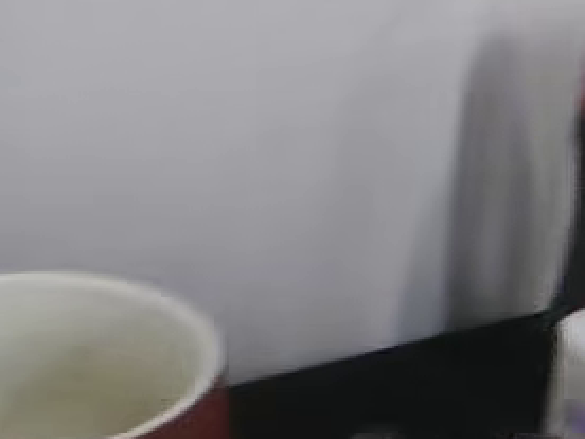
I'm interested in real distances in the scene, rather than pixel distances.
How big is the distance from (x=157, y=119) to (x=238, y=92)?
0.092 ft

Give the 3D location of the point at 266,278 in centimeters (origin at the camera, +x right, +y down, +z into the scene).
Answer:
(-0.9, 2.1, 36.9)

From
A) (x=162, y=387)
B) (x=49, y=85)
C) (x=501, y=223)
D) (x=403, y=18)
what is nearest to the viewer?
(x=162, y=387)

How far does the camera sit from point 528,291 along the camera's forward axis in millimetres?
444

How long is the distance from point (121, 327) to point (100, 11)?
0.339 ft

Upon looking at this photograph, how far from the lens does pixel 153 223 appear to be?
33.9 centimetres

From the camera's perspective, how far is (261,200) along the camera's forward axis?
358mm

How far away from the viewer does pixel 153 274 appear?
1.132 feet

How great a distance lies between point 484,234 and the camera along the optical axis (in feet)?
1.37

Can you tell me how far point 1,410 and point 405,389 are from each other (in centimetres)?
17.2

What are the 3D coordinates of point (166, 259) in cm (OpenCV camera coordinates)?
(-4.0, 1.3, 34.6)

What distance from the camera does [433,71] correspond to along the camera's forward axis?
37.9cm

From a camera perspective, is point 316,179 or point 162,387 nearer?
point 162,387

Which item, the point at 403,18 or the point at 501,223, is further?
the point at 501,223

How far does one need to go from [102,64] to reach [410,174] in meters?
0.13

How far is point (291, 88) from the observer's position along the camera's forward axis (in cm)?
34.9

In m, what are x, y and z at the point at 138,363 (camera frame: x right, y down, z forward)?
(-0.035, 0.033, 0.247)

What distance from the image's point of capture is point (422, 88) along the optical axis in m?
0.38

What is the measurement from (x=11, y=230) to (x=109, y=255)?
0.03 metres

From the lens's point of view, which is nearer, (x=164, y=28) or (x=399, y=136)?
(x=164, y=28)

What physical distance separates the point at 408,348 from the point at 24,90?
183 millimetres

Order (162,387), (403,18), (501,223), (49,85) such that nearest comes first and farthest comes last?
(162,387) < (49,85) < (403,18) < (501,223)

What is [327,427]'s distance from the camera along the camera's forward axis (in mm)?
355
